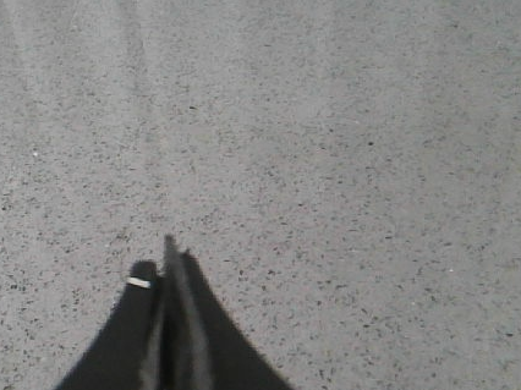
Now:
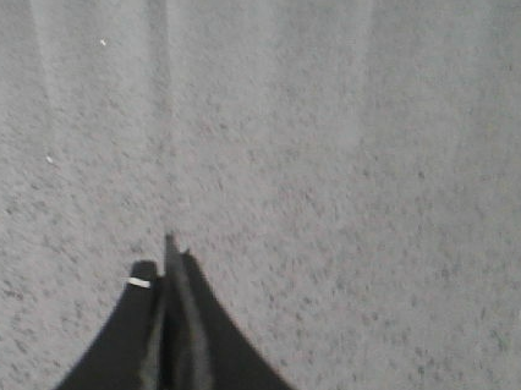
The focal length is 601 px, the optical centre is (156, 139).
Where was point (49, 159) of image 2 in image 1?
[35, 154]
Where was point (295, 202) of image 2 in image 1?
[260, 179]
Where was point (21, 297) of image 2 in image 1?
[24, 289]
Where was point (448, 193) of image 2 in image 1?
[394, 160]
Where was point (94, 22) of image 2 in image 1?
[64, 4]
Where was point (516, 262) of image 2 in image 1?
[450, 221]
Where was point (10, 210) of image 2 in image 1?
[4, 208]
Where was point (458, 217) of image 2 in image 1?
[401, 182]
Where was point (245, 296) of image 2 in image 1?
[218, 272]
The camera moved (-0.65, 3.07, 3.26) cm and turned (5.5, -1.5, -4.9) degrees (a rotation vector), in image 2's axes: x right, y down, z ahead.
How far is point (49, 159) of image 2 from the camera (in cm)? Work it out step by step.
Match in image 1: (35, 154)
Lens distortion: small
Without the rotation = (35, 154) rotated by (-5.5, 1.5, 4.9) degrees = (47, 202)
Shift in y = 202 - 159 = 43 px
Pixels from centre = 202 - 139 = 63 px
Depth = (focal length × move down - pixels from centre × move ahead) / shift = (601 × 3.07 - 63 × 3.26) / 43 = (1845.07 - 205.38) / 43 = 1639.69 / 43 = 38.1 cm
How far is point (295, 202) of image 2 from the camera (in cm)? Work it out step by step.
Match in image 1: (260, 179)
Lens distortion: small
Without the rotation = (260, 179) rotated by (-5.5, 1.5, 4.9) degrees = (271, 247)
Shift in y = 247 - 202 = 45 px
Pixels from centre = 247 - 139 = 108 px
Depth = (focal length × move down - pixels from centre × move ahead) / shift = (601 × 3.07 - 108 × 3.26) / 45 = (1845.07 - 352.08) / 45 = 1492.99 / 45 = 33.2 cm
